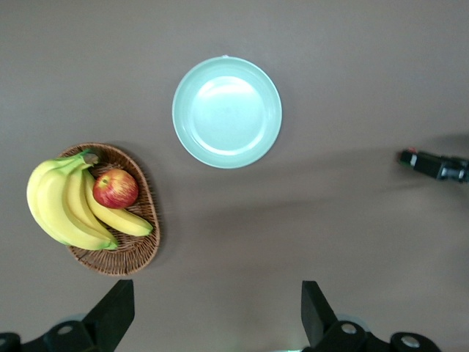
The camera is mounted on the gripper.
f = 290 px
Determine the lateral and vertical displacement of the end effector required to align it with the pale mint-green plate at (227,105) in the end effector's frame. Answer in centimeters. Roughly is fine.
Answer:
The sideways and vertical offset from the gripper's axis to the pale mint-green plate at (227,105) is 1 centimeter to the left and 17 centimeters up.
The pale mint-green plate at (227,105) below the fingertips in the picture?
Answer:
No.
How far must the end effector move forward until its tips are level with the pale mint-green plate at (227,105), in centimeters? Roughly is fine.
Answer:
The pale mint-green plate at (227,105): 38 centimeters.
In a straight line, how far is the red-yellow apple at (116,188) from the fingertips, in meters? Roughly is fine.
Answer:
The fingertips are 0.41 meters from the red-yellow apple at (116,188).
